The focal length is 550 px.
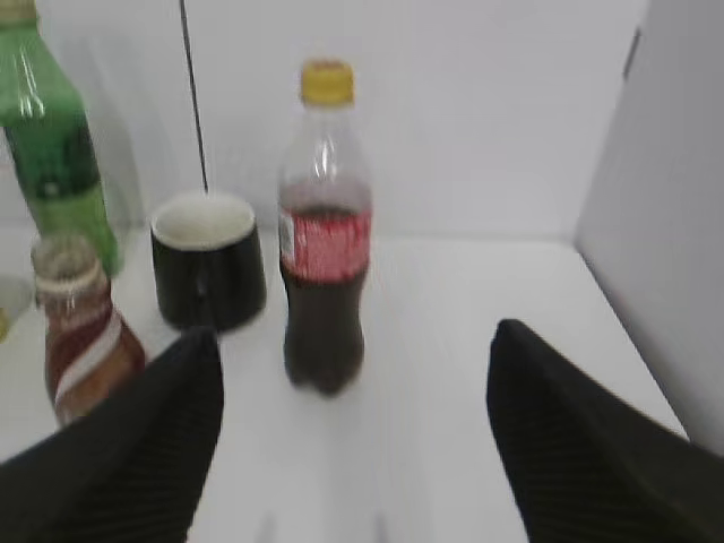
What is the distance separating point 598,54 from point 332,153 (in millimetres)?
348

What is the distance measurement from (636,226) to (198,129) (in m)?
0.446

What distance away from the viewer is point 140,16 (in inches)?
19.63

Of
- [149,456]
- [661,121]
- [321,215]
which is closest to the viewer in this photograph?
[149,456]

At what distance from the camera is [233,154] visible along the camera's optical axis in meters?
0.585

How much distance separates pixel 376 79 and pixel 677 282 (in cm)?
33.3

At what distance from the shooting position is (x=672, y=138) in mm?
491

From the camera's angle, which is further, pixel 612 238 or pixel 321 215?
pixel 612 238

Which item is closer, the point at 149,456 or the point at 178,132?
the point at 149,456

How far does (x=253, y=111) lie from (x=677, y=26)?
1.289 feet

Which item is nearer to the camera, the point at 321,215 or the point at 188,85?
the point at 321,215

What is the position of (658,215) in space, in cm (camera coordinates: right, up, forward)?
(26.9, 3.2, 51.2)

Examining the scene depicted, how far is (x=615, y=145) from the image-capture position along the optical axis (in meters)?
0.585

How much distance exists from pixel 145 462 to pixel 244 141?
0.528 metres

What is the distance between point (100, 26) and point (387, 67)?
10.37 inches

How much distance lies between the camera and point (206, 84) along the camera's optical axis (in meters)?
0.545

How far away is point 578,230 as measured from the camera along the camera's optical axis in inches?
26.24

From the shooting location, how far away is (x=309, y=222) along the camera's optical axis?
340mm

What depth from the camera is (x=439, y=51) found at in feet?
1.768

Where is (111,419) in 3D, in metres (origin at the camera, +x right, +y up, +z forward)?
(-0.037, -0.024, 0.081)

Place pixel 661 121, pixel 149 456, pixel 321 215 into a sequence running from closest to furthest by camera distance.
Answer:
pixel 149 456 < pixel 321 215 < pixel 661 121

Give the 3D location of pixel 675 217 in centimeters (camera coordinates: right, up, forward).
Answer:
(27.1, 2.9, 48.8)

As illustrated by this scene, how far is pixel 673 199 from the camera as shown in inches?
19.33
